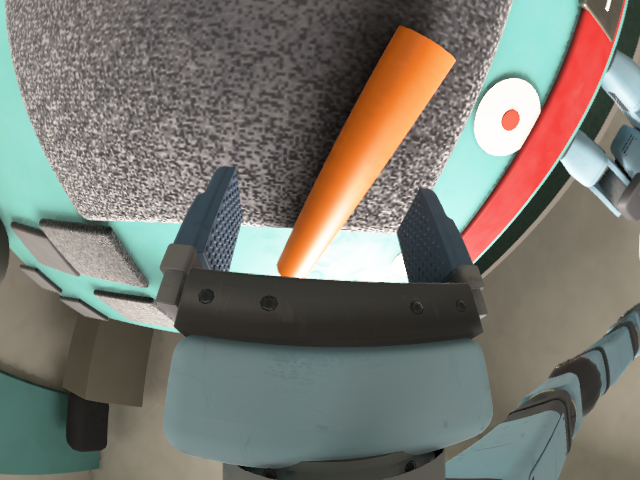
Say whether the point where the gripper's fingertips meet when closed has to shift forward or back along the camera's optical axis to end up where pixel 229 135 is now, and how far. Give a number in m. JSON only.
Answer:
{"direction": "forward", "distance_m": 0.040}

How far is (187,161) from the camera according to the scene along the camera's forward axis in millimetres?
184

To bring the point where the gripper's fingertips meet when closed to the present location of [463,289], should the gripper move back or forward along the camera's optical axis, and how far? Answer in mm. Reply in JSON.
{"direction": "back", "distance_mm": 57}

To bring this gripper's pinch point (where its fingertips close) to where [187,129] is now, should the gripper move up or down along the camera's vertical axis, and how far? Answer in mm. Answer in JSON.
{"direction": "up", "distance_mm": 68}

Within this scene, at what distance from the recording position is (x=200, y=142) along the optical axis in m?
0.171

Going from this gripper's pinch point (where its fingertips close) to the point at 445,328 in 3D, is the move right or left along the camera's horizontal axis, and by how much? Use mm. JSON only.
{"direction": "right", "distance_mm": 34}

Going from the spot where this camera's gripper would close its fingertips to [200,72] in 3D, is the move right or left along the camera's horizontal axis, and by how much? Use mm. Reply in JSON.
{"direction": "left", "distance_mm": 87}

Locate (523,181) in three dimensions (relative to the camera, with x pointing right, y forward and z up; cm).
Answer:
(30.3, 26.3, 8.7)

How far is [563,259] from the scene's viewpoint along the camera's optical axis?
1271mm

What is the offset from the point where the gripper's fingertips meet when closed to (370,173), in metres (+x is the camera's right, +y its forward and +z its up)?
(0.031, 0.031, 0.025)

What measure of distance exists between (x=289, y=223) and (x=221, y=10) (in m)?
0.208

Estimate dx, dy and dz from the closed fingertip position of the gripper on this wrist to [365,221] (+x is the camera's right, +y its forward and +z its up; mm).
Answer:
(45, 127, -1)

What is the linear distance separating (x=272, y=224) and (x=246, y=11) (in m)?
0.204

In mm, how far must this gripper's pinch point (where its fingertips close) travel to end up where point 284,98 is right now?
87

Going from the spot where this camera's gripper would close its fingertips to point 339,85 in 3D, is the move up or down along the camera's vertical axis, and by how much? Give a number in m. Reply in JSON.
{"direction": "up", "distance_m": 0.086}

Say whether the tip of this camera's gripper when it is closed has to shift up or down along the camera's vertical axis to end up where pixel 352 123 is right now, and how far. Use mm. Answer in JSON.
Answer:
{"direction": "up", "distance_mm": 54}

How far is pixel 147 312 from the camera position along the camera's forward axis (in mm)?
606

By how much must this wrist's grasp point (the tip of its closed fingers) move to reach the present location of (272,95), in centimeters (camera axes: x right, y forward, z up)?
(-3.7, 1.7, 8.1)

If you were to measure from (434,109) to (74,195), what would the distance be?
40.4 cm

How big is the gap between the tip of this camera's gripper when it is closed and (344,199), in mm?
50
